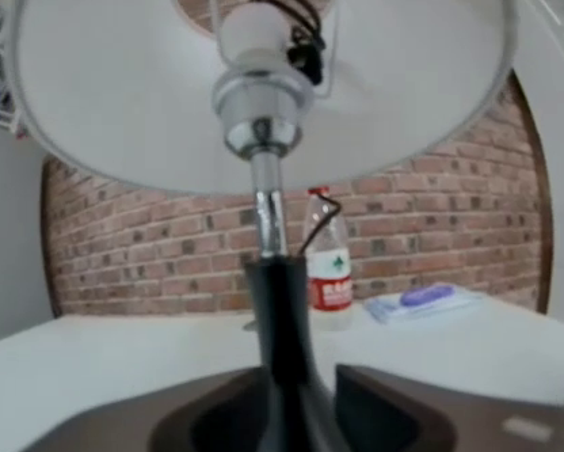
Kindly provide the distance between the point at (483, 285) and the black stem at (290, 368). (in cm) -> My estimate is 76.3 cm.
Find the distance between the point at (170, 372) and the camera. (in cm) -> It's roughly 20.5 cm from the lens.
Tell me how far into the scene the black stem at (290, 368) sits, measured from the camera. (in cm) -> 9.1 cm.
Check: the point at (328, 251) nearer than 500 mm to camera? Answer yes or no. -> yes
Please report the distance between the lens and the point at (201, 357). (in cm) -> Roughly 24.0 cm.
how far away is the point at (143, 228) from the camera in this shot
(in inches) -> The depth is 23.5 in.
